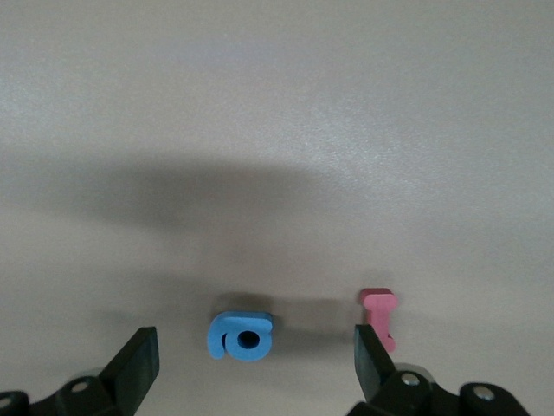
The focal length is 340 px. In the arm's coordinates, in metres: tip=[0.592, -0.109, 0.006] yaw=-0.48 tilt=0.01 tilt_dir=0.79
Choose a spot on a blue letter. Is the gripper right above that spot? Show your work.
Blue letter: pixel (243, 334)
Spot straight below the gripper: (257, 328)
Gap right in the image ~ -0.007 m
Gap up in the image ~ -0.006 m
Image right, in the arm's axes = (cos(yaw), sin(yaw)) = (cos(-0.48), sin(-0.48)) = (0.887, -0.462)
Image up, in the arm's axes = (-sin(yaw), cos(yaw)) = (0.462, 0.887)
Move = gap right * image right + gap up * image up = -0.007 * (0.887, -0.462) + (-0.006) * (0.462, 0.887) = (-0.009, -0.002) m
New position = tip + move = (0.592, -0.109) + (-0.009, -0.002) = (0.583, -0.111) m
Distance to move = sqrt((-0.009)**2 + (-0.002)**2) = 0.009 m
Lined up (within 0.02 m)? 0.009 < 0.02, so yes
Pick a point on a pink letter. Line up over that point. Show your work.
Pink letter: pixel (380, 318)
Spot straight below the gripper: (257, 328)
Gap right in the image ~ 0.061 m
Gap up in the image ~ 0.005 m
Image right, in the arm's axes = (cos(yaw), sin(yaw)) = (cos(-0.48), sin(-0.48)) = (0.887, -0.462)
Image up, in the arm's axes = (-sin(yaw), cos(yaw)) = (0.462, 0.887)
Move = gap right * image right + gap up * image up = 0.061 * (0.887, -0.462) + 0.005 * (0.462, 0.887) = (0.056, -0.024) m
New position = tip + move = (0.592, -0.109) + (0.056, -0.024) = (0.648, -0.133) m
Distance to move = sqrt(0.056**2 + (-0.024)**2) = 0.061 m
Lined up already (within 0.02 m)? 0.061 >= 0.02, so no
